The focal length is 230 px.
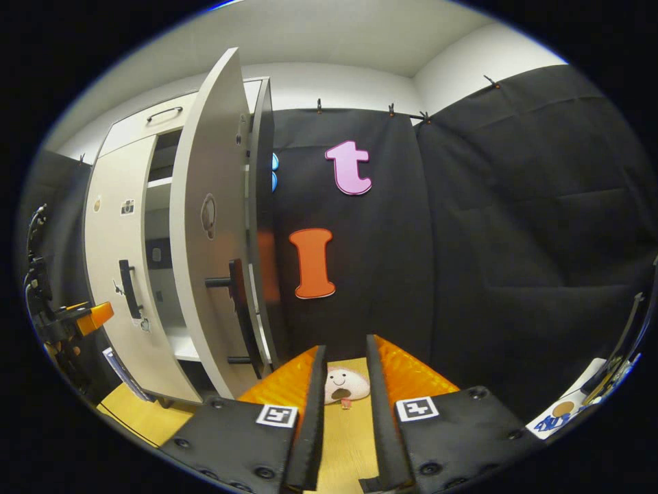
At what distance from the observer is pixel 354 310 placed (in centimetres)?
27.5

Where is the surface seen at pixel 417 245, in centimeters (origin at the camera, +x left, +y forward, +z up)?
(-12.5, 29.1, 0.2)

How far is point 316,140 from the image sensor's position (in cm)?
25.7

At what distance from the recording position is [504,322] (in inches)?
7.38

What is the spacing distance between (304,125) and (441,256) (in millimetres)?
284

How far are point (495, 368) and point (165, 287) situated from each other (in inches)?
16.24

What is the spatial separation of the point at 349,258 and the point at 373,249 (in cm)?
3.5

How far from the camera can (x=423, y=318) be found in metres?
0.30

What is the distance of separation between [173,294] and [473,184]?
38.1cm

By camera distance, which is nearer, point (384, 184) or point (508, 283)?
point (508, 283)

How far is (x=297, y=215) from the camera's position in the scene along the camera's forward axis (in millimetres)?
255

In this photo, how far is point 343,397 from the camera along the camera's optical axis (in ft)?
0.54

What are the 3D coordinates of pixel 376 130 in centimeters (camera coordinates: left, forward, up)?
(-6.8, 27.8, 19.7)

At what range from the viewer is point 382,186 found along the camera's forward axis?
0.923 ft

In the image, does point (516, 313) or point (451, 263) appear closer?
point (516, 313)

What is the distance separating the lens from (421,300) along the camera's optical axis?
0.29 meters

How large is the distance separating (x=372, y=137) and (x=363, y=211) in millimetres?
130

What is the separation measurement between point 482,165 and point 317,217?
228 millimetres

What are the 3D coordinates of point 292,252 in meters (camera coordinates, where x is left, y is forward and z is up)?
(0.043, 0.254, -0.007)

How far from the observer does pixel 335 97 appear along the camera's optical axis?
40.9 centimetres

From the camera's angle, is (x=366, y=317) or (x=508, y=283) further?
(x=366, y=317)
